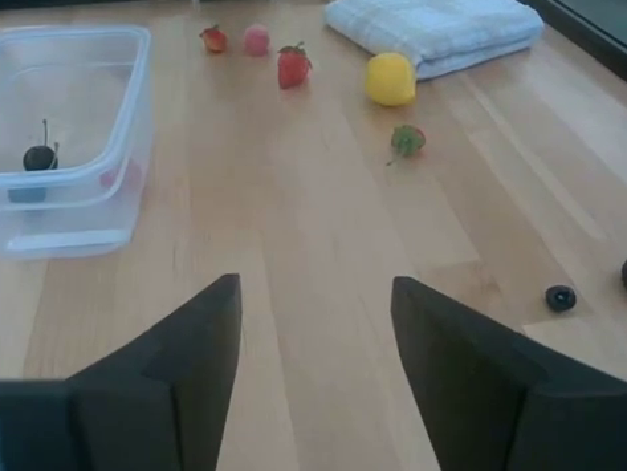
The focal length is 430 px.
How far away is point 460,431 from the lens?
76mm

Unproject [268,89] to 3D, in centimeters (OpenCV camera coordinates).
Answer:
(-4.2, -13.6, 39.8)

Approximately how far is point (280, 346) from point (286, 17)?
418mm

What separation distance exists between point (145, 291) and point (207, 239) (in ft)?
0.168

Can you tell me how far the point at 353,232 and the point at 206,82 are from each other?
0.225m

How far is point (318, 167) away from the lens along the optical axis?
0.327 m

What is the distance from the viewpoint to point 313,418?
203 mm

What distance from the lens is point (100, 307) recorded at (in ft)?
0.775

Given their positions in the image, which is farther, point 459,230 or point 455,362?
point 459,230

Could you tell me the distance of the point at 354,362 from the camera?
0.223 m

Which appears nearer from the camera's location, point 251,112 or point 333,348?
point 333,348

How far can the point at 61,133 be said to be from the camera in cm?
33.0

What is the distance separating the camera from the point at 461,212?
30.3cm

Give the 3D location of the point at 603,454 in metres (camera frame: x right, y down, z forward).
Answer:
(0.030, 0.022, 0.046)

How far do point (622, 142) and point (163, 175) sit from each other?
1.206ft

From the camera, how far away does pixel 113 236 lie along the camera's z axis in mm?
265

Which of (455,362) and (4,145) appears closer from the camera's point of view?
(455,362)
